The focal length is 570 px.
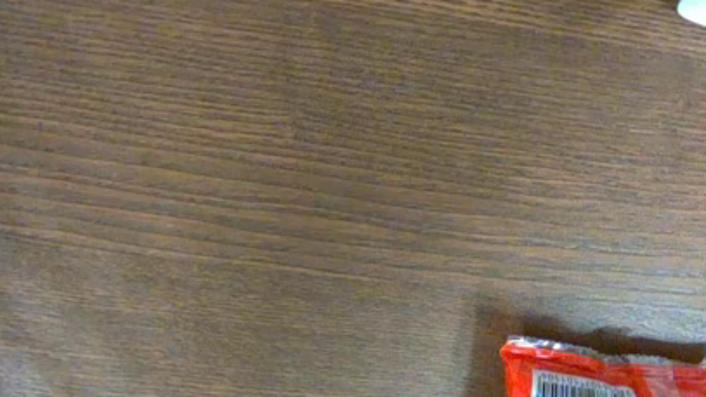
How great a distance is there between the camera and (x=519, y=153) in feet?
0.751

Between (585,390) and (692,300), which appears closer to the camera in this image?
(585,390)

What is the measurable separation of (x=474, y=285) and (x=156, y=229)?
13.2 centimetres

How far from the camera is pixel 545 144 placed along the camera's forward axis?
0.751ft

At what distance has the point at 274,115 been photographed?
0.224 m

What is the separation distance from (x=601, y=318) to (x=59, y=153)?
9.16 inches

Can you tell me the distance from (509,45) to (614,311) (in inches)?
4.80

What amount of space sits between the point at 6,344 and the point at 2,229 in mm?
48

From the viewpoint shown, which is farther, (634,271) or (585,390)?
(634,271)

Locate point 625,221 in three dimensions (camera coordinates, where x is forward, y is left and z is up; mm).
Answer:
(234, -115, -10)

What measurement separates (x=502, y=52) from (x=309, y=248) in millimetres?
109

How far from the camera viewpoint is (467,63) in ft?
0.735

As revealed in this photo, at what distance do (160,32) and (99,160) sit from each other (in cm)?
5.5

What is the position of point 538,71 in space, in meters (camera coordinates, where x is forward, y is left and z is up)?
(0.226, -0.074, 0.050)

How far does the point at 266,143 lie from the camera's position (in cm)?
22.5

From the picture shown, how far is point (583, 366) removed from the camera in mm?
223

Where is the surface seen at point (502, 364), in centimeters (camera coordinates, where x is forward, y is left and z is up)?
(23.9, -6.5, -7.3)

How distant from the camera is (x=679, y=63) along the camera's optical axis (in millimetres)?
227

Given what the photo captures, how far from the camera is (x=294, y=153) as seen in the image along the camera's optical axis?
0.740 ft

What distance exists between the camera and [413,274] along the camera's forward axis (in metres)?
0.233
